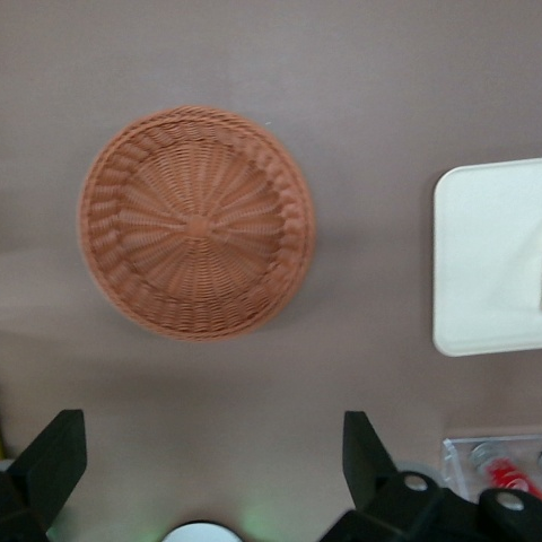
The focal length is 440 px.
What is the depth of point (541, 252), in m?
0.592
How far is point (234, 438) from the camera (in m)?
0.685
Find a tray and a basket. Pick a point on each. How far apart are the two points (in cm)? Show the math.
Tray: at (483, 259), depth ≈ 59.6 cm
Basket: at (195, 223), depth ≈ 58.1 cm
Offset across the image ≈ 39.4 cm
Depth offset = 59.6 − 58.1 = 1.5 cm
Distance = √(offset across the image² + depth offset²) = √(39.4² + 1.5²) = 39.4 cm
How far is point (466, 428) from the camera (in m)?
0.670
